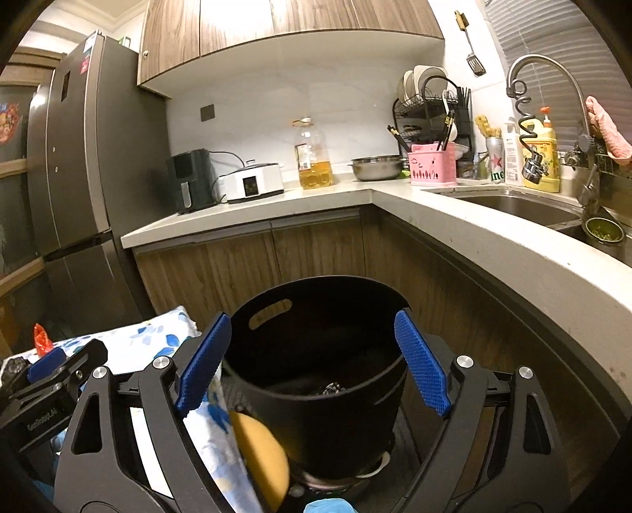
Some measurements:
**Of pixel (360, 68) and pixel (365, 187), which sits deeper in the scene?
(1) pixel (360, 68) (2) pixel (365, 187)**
1

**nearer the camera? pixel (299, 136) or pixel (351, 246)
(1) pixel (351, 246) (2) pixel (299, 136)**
1

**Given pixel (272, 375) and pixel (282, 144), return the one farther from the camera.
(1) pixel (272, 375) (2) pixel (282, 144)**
2

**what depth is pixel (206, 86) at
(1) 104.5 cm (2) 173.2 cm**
1

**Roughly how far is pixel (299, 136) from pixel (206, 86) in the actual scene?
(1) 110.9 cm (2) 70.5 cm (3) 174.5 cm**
2

